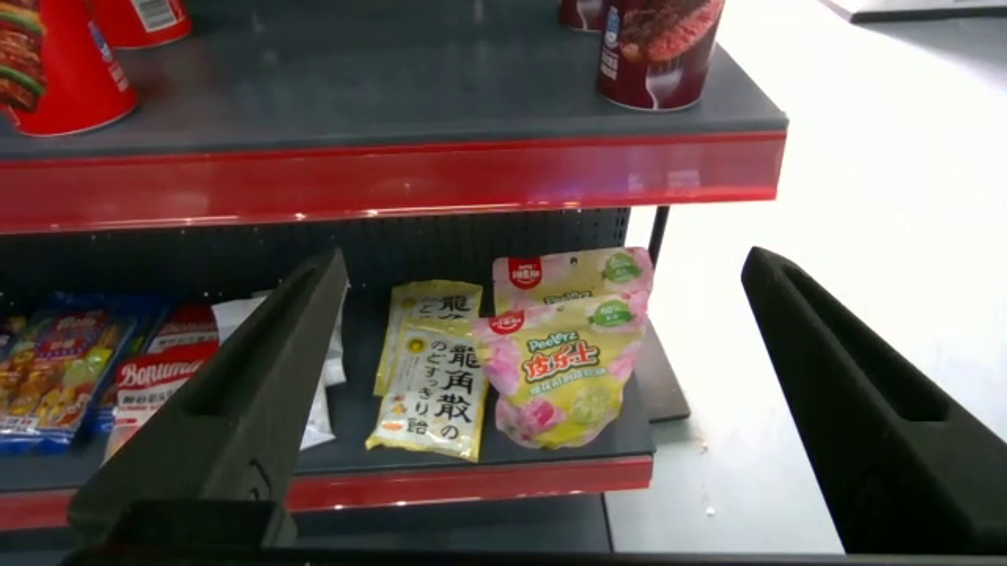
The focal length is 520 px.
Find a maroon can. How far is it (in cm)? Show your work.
Position in the image: (658, 40)
Endpoints: (601, 45), (710, 58)
Size in the image = √((710 − 601)² + (58 − 45)²) = 110 px
True size ≈ 6.2 cm
Depth = focal length × true size ÷ size in the image = 520 × 6.2 ÷ 110 = 29.3 cm
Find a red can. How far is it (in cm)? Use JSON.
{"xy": [68, 93], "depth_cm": 28.6}
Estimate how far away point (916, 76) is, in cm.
262.9
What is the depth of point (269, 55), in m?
0.390
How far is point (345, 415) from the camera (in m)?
0.650
